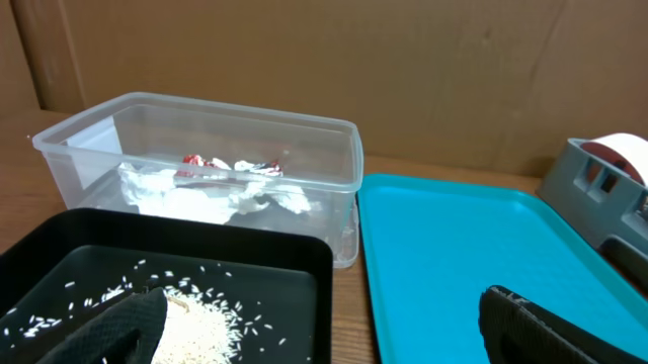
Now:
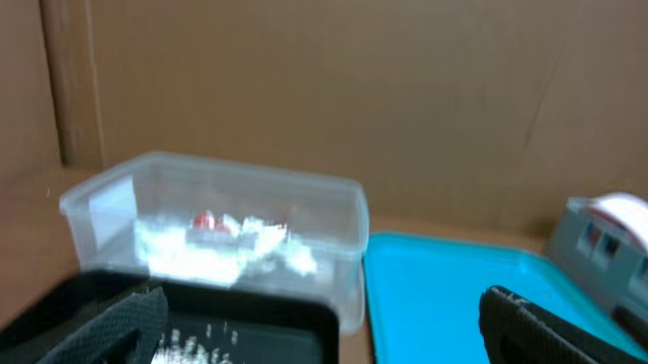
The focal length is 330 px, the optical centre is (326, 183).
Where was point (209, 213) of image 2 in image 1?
[197, 154]
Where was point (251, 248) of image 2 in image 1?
[243, 186]
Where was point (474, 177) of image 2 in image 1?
[473, 116]
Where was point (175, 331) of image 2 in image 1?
[170, 269]
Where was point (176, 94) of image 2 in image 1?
[155, 26]
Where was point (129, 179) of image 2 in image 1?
[110, 118]
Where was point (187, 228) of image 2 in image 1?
[176, 168]
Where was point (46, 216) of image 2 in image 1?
[27, 160]
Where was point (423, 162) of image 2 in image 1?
[422, 100]
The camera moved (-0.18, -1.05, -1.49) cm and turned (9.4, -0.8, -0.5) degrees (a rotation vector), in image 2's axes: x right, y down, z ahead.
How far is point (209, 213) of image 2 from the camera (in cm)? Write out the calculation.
Match in image 1: (197, 154)
Lens distortion: small
Corrected for the turn = (197, 154) rotated by (-9.4, 0.8, 0.5) degrees = (202, 207)
Parallax in x = 202 - 209 = -7 px, too small to triangulate
Depth by eye: about 51.6 cm
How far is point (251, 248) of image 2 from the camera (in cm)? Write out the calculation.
Match in image 1: (243, 186)
Lens distortion: small
Corrected for the turn = (243, 186) rotated by (-9.4, 0.8, 0.5) degrees = (246, 240)
Parallax in y = 240 - 248 = -8 px, too small to triangulate
Depth by eye: about 31.9 cm
